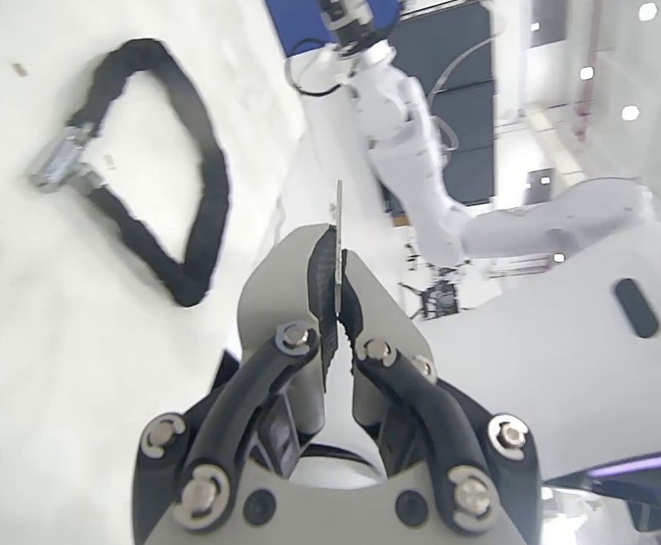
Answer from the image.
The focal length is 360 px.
1. the depth at pixel 552,169?
576.5 centimeters
2. Okay, how far behind pixel 239,529 does pixel 558,133 sit?
618.0 centimeters
3. From where the camera stands, is pixel 640,194 or pixel 107,471 closer?
Pixel 107,471
4. Pixel 283,256 and pixel 536,301: which one is nearer to the camera?
Pixel 283,256
5. Work out how far pixel 536,301 is from pixel 640,194.
24.5 centimeters
